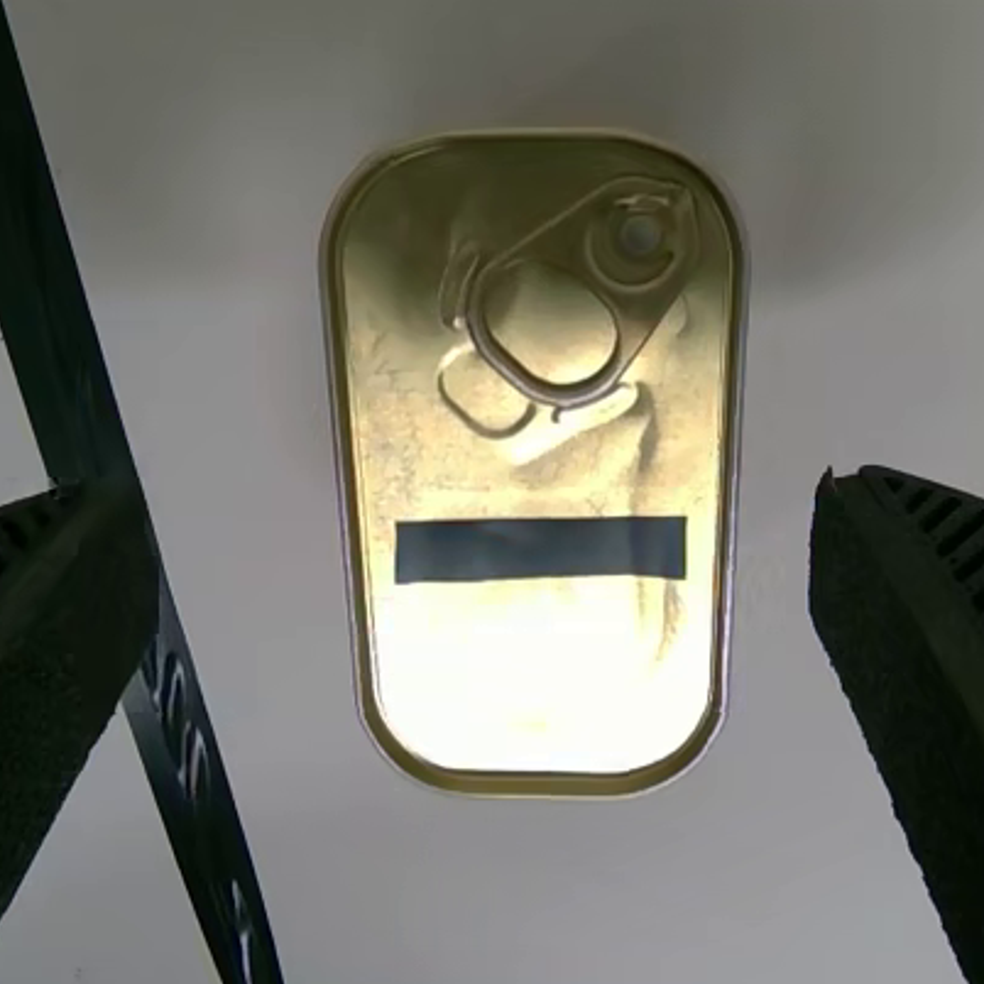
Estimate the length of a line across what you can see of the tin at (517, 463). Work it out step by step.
Real size ≈ 5.8 cm
Endpoints: (336, 463), (735, 463)
Apparent size = 735 - 336 = 399 px
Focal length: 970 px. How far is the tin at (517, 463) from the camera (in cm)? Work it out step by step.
Distance = focal length × real size / apparent size = 970 × 5.8 / 399 = 14.1 cm
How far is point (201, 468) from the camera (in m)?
0.19
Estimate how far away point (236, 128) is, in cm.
16.9
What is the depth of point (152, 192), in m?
0.17
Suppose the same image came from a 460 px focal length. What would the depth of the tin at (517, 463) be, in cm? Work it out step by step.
Distance = focal length × real size / apparent size = 460 × 5.8 / 399 = 6.7 cm
